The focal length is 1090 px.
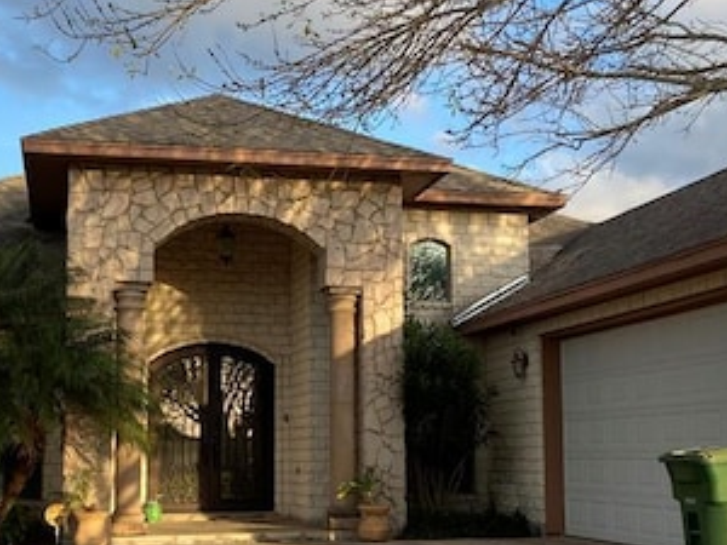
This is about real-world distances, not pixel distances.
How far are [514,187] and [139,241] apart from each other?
20.8ft

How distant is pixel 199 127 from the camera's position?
14511 millimetres

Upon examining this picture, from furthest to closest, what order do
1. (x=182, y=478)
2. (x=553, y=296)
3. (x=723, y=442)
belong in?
(x=182, y=478) → (x=553, y=296) → (x=723, y=442)

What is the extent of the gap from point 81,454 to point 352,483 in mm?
3359

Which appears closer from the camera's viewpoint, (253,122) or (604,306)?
(604,306)

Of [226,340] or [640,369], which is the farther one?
[226,340]

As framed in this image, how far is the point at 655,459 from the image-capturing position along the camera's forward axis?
466 inches

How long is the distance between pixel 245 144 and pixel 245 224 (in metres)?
1.48

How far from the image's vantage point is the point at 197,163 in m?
13.7

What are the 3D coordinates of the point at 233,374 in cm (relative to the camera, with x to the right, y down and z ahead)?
(-199, 156, 1656)

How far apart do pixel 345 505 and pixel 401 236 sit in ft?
11.9

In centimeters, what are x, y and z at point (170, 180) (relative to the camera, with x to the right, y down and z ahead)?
(-246, -117, 1391)

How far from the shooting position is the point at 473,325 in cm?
1536

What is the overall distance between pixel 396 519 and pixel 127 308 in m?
4.34

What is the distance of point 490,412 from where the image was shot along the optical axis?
15.4 m

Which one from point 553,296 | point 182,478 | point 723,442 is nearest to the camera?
point 723,442

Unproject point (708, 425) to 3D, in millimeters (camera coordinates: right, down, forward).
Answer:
(3459, 1537, 10972)

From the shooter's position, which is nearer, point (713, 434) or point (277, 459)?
point (713, 434)

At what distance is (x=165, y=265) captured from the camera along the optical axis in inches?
639

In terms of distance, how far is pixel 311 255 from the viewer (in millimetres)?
15477

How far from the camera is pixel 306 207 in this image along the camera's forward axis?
14.3 meters

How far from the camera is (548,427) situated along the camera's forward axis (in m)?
13.9

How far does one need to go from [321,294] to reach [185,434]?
339 cm
